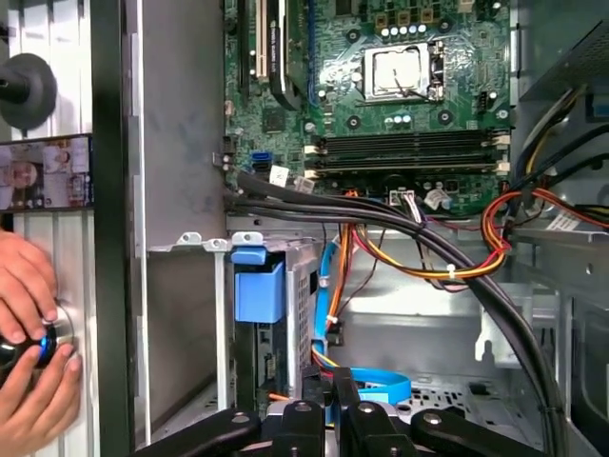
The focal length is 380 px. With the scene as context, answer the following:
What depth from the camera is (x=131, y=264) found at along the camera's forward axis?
203mm

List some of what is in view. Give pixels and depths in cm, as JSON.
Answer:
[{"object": "drive cage", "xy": [305, 285], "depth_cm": 24.4}]

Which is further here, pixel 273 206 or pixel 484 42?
pixel 484 42

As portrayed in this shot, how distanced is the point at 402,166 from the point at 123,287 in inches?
8.40

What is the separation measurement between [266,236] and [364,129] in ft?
0.43

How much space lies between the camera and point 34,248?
1.376ft

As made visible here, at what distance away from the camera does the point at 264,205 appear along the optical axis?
276 millimetres

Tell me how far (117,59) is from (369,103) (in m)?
0.20

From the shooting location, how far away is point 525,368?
0.20 m

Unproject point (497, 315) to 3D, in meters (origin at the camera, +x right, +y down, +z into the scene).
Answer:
(0.113, 0.049, 0.220)

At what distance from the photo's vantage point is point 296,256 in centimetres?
22.8

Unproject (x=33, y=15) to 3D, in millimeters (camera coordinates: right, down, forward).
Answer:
(-304, -244, 418)

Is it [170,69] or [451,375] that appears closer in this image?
[170,69]

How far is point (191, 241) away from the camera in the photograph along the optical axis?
20.6cm

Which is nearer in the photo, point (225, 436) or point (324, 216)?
point (225, 436)

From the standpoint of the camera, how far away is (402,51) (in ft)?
1.01

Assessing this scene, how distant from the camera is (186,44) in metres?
0.29

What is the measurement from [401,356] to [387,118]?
0.689ft
